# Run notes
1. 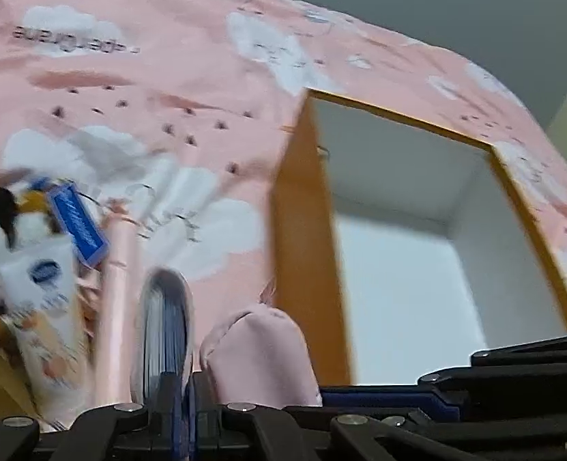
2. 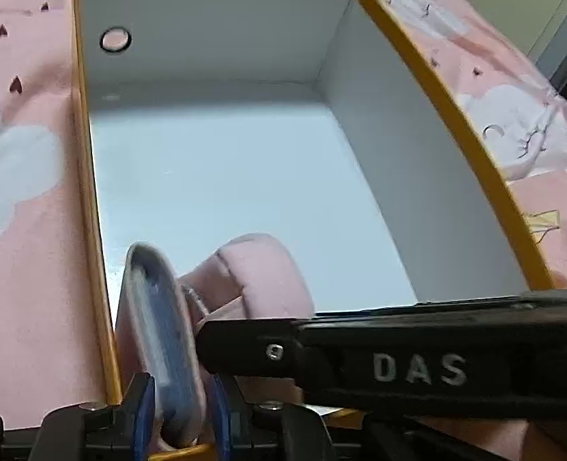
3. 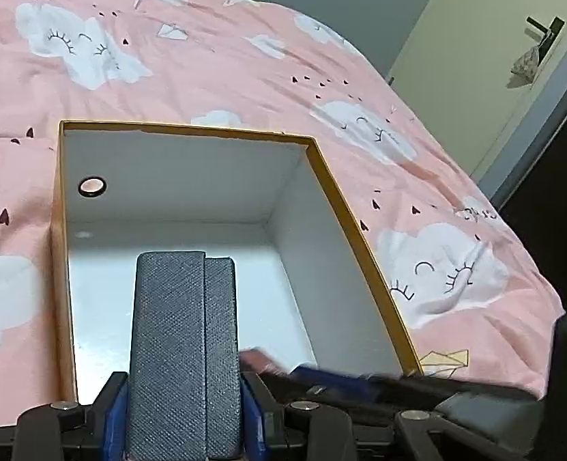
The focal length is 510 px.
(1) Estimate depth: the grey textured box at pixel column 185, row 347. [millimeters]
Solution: 145 mm
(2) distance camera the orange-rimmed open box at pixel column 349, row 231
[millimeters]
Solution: 405 mm
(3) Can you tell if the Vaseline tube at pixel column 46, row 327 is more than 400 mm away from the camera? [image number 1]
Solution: no
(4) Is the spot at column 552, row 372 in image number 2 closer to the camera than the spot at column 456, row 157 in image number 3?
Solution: yes
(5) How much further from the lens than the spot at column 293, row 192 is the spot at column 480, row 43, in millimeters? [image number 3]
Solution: 1708 mm
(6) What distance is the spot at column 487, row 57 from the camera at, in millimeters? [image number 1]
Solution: 2255 mm
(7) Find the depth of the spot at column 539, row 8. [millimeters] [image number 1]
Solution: 2104 mm
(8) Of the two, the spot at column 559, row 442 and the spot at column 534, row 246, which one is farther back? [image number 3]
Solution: the spot at column 534, row 246
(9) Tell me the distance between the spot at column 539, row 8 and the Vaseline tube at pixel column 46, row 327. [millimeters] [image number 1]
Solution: 2583 mm
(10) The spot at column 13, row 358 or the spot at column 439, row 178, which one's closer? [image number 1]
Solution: the spot at column 13, row 358
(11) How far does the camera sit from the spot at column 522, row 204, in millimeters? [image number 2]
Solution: 367 mm
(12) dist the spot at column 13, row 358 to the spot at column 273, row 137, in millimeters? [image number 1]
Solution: 370 mm
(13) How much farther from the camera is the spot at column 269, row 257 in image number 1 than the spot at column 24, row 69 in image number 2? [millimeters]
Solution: 112 mm
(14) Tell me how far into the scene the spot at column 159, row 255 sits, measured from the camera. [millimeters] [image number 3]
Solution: 166 mm
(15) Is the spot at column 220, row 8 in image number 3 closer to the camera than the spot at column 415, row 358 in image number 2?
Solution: no
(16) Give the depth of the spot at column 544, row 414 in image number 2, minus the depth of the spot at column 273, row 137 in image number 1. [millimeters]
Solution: -480 mm
